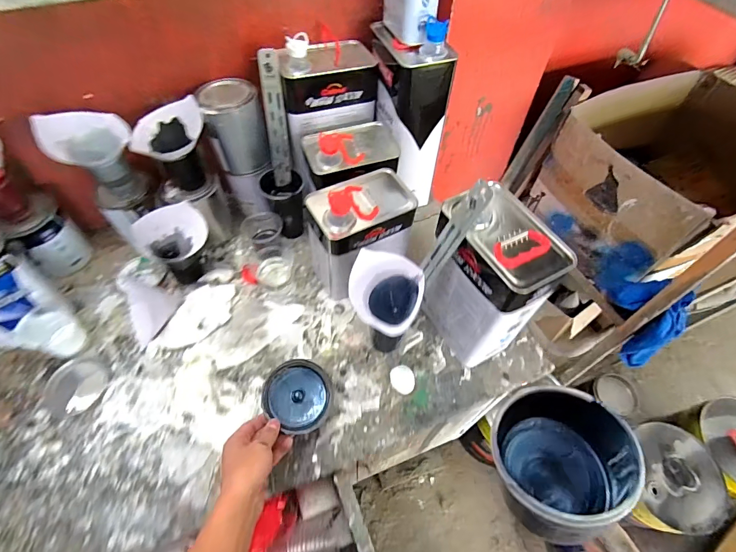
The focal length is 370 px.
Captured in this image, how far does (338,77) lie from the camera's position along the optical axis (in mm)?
654

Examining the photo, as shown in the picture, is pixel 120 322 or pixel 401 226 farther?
pixel 120 322

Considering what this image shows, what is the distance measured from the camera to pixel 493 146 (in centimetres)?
92.0

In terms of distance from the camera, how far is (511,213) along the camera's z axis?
1.666ft

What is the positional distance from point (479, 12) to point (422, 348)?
0.587 metres

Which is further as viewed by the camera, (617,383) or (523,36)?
(617,383)

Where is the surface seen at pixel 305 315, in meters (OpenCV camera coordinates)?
(-0.114, 0.072, 0.684)

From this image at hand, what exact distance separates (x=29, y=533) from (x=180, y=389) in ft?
0.813

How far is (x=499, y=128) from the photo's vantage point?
877 mm

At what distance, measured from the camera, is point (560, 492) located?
0.312 meters

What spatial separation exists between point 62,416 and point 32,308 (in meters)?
0.192

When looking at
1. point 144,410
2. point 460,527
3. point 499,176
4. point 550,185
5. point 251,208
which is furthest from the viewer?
point 460,527

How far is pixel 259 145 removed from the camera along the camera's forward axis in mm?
711

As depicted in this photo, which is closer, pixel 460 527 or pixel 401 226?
pixel 401 226

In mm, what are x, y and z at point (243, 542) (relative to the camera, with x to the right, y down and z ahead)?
(-127, 272, 382)

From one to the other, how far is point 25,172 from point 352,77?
584 mm

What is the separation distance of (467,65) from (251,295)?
602 mm

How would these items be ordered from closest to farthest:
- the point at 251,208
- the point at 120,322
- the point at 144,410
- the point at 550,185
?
1. the point at 144,410
2. the point at 120,322
3. the point at 251,208
4. the point at 550,185

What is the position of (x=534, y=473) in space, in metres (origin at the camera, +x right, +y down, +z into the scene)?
(0.143, 0.169, 0.320)

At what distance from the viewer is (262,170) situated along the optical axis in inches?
28.25

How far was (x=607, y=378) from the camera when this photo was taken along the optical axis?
1325mm

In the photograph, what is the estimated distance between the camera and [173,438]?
56.7 centimetres

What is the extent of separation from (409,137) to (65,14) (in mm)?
542
